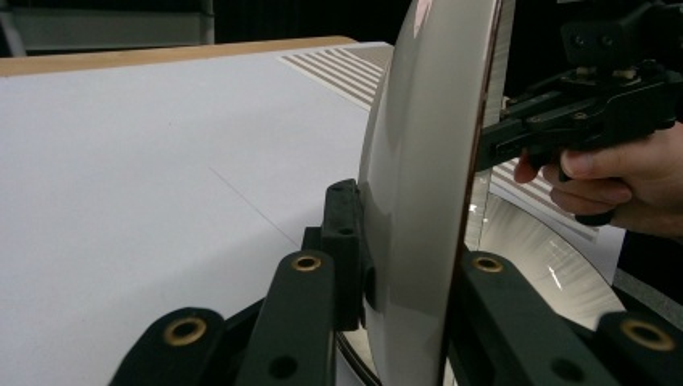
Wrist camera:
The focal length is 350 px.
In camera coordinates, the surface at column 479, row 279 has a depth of 7.0 centimeters.
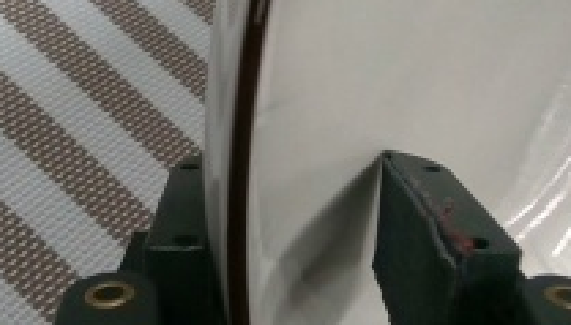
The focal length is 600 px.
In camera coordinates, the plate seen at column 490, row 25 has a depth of 12.7 centimeters.
